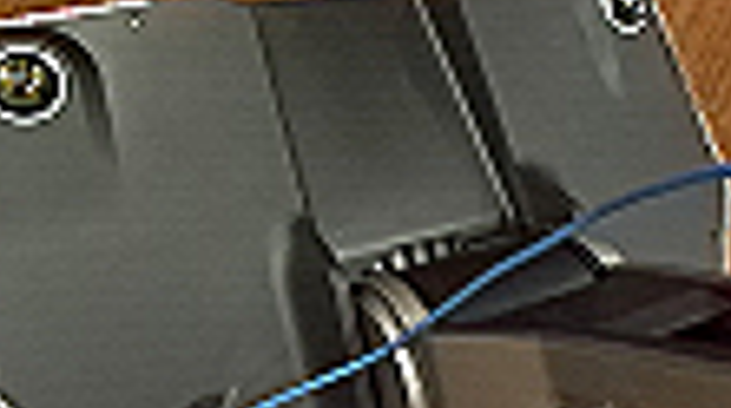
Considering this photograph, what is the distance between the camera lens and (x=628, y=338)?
0.862ft

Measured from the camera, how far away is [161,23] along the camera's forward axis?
426 mm

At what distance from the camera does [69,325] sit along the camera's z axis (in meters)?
0.386

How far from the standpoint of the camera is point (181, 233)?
1.357 ft

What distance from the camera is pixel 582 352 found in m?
0.273

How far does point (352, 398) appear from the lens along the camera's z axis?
15.80 inches

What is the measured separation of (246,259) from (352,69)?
7.49 inches

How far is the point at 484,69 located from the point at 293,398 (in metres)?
0.305

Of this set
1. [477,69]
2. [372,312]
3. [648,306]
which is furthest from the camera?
[477,69]

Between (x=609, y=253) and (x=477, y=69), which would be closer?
(x=609, y=253)

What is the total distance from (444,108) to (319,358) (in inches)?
9.53

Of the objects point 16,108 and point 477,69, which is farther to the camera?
point 477,69

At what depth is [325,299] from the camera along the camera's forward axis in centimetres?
42.4

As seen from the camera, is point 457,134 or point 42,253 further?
point 457,134

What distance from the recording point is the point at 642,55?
0.572 meters

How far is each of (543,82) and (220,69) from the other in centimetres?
28.0

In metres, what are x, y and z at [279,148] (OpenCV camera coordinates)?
(-0.065, -0.042, 0.442)

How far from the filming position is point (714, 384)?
0.225 m

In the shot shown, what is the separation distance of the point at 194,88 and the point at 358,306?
7.73 inches

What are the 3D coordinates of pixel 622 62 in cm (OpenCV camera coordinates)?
(23.5, -13.1, 56.0)

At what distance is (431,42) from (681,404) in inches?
14.98

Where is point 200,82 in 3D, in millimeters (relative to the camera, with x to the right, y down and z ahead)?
(-122, -90, 430)

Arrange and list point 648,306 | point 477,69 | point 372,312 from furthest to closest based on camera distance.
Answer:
point 477,69
point 372,312
point 648,306
